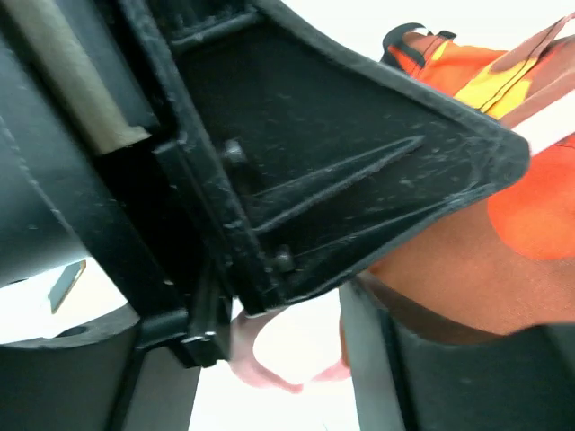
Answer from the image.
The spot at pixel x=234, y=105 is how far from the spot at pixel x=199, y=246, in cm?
3.5
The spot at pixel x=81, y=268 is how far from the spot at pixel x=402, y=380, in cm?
76.9
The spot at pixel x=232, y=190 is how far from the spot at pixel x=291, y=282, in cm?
2.9
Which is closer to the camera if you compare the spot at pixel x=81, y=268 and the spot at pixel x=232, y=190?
spot at pixel x=232, y=190
